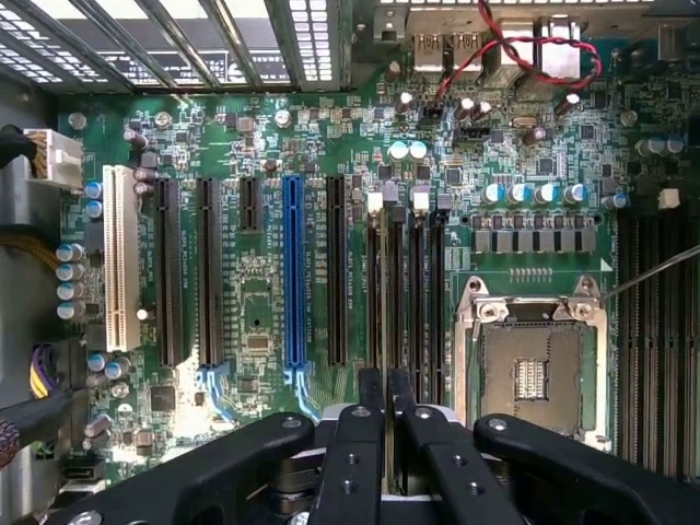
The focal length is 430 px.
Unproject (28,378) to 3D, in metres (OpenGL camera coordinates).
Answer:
(-0.149, -0.052, -0.199)

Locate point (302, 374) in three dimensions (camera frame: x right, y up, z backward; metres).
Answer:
(-0.022, -0.050, -0.201)

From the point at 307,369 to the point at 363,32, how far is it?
159 millimetres

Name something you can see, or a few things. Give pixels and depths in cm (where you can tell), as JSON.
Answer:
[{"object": "ram", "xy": [385, 328]}, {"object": "socket", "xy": [535, 377], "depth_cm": 21.4}]

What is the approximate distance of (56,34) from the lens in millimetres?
157

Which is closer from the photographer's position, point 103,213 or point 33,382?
point 33,382

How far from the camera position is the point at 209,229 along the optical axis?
0.671ft

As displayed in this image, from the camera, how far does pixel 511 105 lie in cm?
21.3

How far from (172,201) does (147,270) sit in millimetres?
37

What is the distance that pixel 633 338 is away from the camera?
21.5 centimetres

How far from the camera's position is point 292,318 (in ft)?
0.683

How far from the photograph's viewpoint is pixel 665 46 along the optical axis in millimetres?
190

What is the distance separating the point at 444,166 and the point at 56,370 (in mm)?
203

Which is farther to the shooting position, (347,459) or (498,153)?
(498,153)

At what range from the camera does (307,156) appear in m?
0.213

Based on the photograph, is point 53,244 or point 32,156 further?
point 53,244

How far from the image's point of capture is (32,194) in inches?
7.84

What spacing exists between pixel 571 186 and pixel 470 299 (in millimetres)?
74
